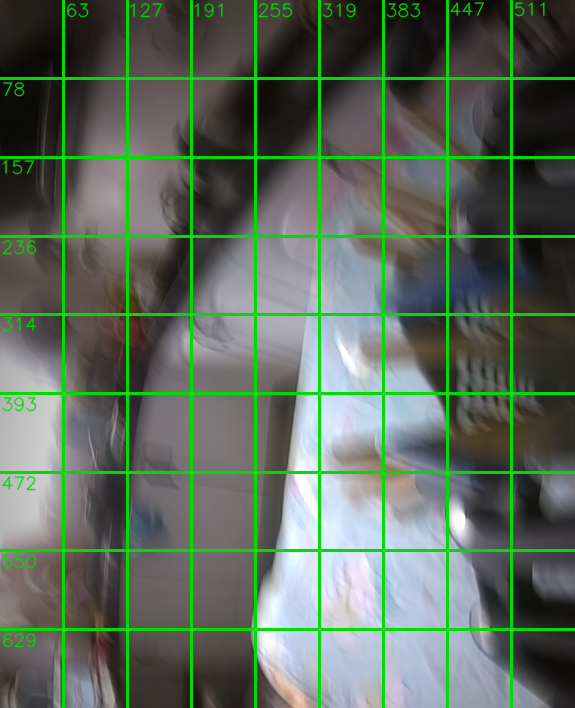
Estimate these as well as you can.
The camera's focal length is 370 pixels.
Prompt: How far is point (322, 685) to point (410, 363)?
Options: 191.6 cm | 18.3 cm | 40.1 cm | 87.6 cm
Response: 40.1 cm

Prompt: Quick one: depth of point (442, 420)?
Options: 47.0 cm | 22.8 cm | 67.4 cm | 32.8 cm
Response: 32.8 cm

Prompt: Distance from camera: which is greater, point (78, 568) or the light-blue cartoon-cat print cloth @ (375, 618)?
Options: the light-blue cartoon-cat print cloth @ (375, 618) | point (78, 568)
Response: point (78, 568)

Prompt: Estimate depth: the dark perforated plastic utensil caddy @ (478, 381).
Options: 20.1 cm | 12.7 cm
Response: 20.1 cm

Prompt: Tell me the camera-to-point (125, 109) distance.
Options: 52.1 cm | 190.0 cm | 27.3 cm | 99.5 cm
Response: 99.5 cm

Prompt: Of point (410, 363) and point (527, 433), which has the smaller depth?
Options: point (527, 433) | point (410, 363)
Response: point (527, 433)

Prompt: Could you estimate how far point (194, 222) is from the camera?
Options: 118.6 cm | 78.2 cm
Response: 118.6 cm

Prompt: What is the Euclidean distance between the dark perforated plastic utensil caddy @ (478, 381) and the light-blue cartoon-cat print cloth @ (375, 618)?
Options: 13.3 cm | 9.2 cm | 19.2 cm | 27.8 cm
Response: 27.8 cm

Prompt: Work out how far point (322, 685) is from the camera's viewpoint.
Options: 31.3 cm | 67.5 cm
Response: 31.3 cm

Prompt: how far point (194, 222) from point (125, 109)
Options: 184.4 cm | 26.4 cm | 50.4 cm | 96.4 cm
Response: 50.4 cm

